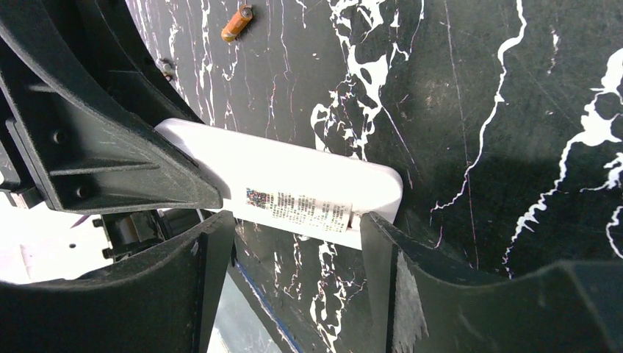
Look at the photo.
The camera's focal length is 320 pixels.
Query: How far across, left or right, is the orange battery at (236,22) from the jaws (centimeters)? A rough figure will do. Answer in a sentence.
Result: The horizontal offset in the image from the tool tip to the orange battery at (236,22) is 5 centimeters left.
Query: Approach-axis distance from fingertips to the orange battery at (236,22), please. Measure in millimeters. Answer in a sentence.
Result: The gripper's remaining advance to be level with the orange battery at (236,22) is 157 millimeters.
